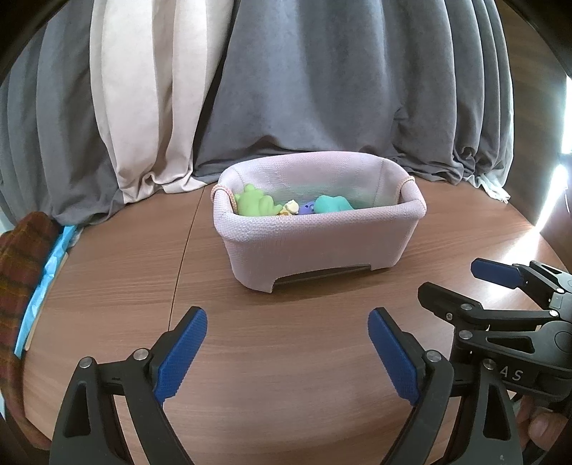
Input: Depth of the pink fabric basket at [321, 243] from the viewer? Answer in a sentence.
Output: The distance from the camera to the pink fabric basket at [321, 243] is 205 mm.
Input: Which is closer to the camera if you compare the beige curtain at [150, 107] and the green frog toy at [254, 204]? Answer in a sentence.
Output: Of the beige curtain at [150, 107] and the green frog toy at [254, 204], the shallower in depth is the green frog toy.
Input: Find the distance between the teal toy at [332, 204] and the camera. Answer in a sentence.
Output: The teal toy at [332, 204] lies at roughly 271 mm from the camera.
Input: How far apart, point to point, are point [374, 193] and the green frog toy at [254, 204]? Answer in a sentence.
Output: Going straight from point [374, 193] to the green frog toy at [254, 204] covers 178 mm.
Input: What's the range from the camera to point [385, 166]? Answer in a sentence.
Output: Judging by eye, point [385, 166] is 264 mm from the camera.
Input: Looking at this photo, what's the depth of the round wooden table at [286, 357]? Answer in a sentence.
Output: The estimated depth of the round wooden table at [286, 357] from the camera is 201 mm.
